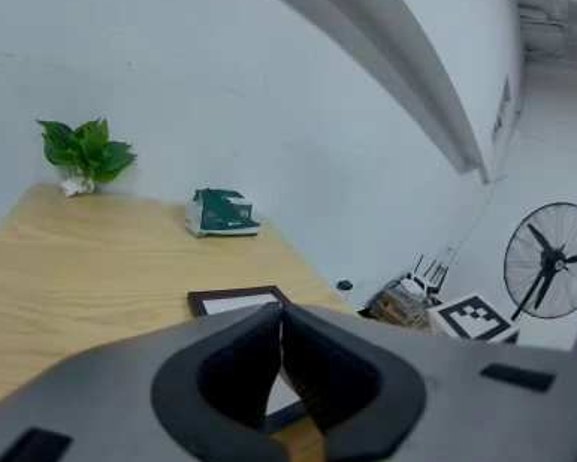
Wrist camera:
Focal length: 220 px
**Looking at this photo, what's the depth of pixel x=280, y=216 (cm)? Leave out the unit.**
76.5

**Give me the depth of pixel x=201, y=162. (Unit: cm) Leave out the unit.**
53.0

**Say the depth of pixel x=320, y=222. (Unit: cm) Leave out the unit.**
89.8

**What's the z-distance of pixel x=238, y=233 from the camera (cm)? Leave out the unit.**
52.3

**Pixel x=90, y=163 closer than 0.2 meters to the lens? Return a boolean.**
false

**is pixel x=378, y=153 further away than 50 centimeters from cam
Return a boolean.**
true

